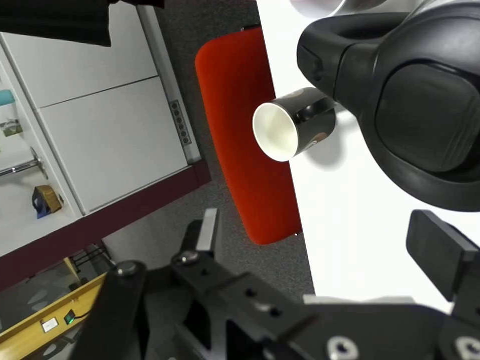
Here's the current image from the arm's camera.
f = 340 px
[request] The dark mug at x=305, y=119 length? I need it in cm.
[reply] 12 centimetres
[request] Test: the dark mug at x=305, y=119 width greater than 5 centimetres? (yes/no)
[reply] yes
[request] how far away is the dark mug at x=305, y=119 from the camera in this shot
I need it in cm.
[reply] 46 centimetres
